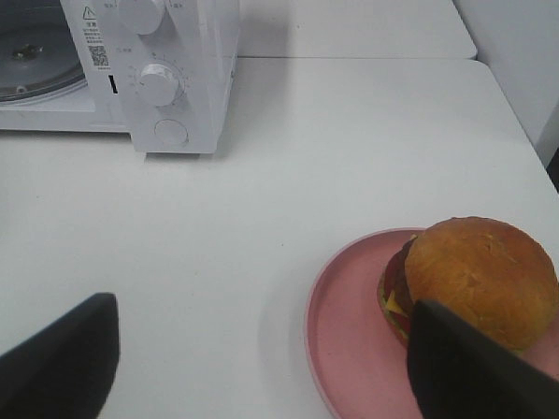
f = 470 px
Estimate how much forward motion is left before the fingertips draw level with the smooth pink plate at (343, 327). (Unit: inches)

The smooth pink plate at (343, 327): 8.2 inches.

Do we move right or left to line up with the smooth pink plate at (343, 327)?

Right, that's it.

